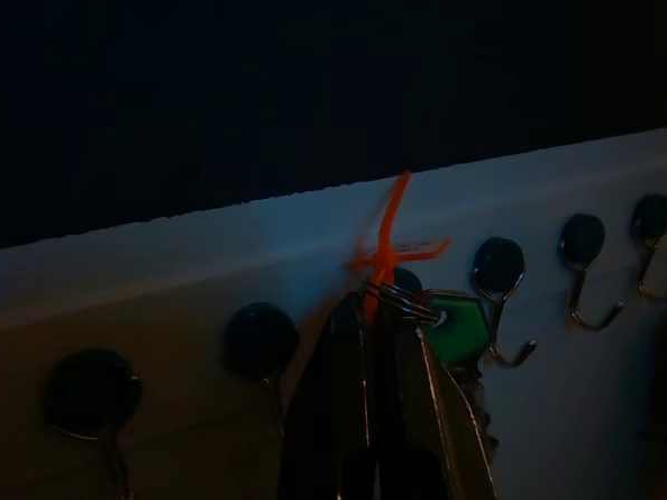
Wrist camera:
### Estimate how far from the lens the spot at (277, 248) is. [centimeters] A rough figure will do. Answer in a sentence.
The z-distance from the camera to the spot at (277, 248) is 12 centimeters.

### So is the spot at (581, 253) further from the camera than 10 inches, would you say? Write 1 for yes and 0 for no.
0

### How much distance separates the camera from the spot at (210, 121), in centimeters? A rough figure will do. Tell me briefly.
The depth of the spot at (210, 121) is 12 centimeters.

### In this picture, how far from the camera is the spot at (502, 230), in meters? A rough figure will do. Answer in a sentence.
From the viewpoint of this photo, the spot at (502, 230) is 0.16 meters away.

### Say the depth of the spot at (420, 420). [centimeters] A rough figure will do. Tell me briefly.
The depth of the spot at (420, 420) is 7 centimeters.

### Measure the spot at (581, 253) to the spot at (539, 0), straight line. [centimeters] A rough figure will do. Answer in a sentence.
The spot at (581, 253) and the spot at (539, 0) sit about 9 centimeters from each other.

